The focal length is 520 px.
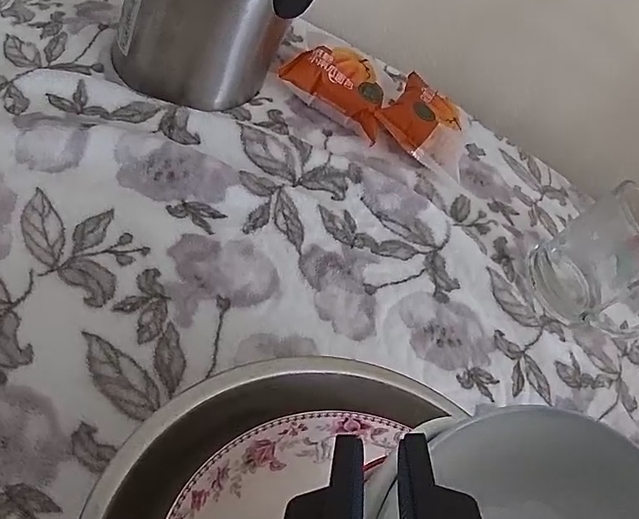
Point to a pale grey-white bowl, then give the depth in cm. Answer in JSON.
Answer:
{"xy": [546, 497], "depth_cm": 14.1}

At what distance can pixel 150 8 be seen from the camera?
30.6cm

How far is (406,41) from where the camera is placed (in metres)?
0.52

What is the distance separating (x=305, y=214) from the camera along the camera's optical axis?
0.35 meters

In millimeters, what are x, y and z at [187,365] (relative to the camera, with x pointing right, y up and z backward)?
(-69, -53, -261)

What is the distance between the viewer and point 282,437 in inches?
8.38

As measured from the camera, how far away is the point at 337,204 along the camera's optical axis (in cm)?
36.8

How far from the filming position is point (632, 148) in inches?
21.26

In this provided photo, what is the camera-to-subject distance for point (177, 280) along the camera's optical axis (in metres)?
0.28

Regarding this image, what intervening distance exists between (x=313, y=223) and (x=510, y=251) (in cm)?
18.0

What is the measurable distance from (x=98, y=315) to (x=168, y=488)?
0.11 m

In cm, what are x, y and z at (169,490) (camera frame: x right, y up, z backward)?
(-5.8, -8.4, -17.5)

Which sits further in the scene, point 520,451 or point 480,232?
point 480,232

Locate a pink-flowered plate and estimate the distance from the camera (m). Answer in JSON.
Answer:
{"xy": [240, 480], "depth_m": 0.202}

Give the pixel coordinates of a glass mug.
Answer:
(605, 259)

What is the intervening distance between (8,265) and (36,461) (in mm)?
106

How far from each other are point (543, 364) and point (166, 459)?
29.6 cm

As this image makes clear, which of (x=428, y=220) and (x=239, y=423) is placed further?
(x=428, y=220)

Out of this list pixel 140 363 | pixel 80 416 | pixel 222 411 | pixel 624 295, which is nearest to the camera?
pixel 222 411

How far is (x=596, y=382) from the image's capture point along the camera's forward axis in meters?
0.38

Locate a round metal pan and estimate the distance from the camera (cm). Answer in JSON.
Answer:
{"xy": [138, 463], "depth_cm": 17.4}
